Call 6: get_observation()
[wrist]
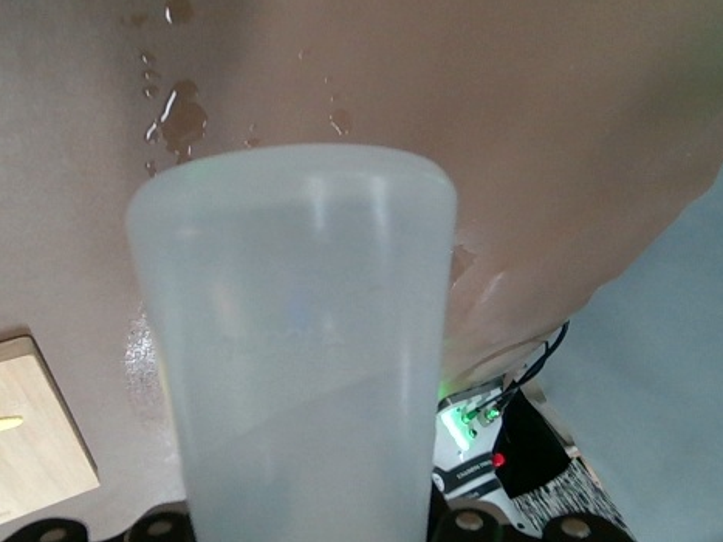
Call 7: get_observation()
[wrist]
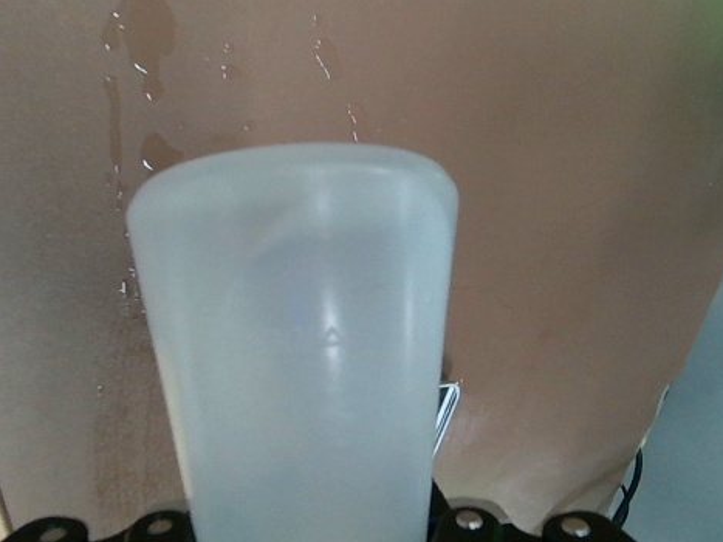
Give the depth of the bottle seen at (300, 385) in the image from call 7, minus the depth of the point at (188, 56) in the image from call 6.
-179 mm.

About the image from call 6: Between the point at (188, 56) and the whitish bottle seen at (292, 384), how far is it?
229 mm.

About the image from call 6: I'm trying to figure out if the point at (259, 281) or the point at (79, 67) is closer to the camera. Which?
The point at (259, 281).

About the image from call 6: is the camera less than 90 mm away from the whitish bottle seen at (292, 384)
No.

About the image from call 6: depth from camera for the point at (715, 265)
1455 mm.

